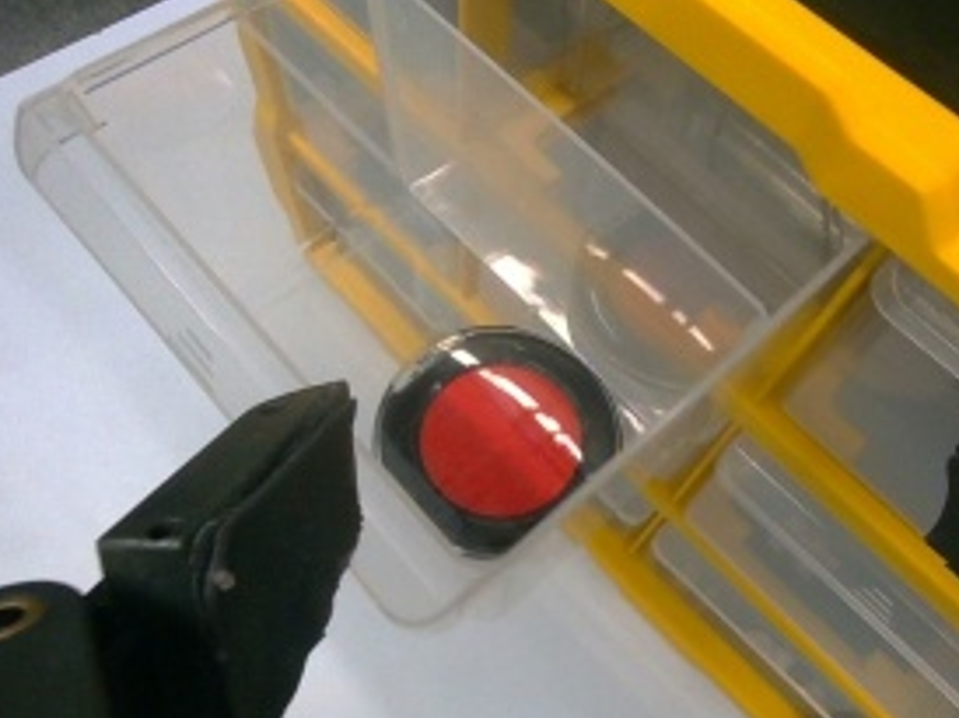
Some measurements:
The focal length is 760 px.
| the red disc est. width | 40 mm. |
| range to the red disc | 190 mm. |
